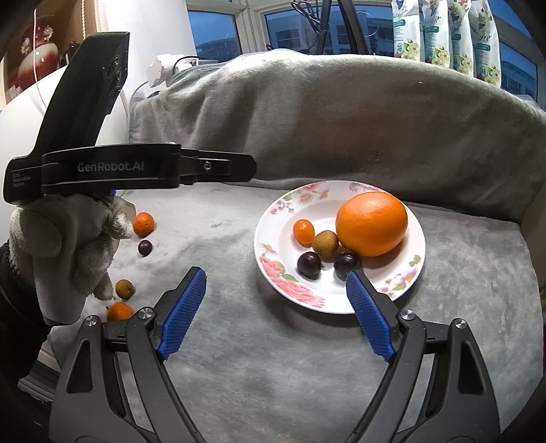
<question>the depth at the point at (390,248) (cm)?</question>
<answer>17.3 centimeters</answer>
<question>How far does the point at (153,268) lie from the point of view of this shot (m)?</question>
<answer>0.241 meters</answer>
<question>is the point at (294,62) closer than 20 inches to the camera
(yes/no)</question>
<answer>yes</answer>
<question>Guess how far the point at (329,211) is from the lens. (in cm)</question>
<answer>25.4 centimeters</answer>
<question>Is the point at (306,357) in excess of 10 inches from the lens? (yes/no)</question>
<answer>no</answer>
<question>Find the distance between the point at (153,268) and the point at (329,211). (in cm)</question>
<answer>24.2 centimeters</answer>
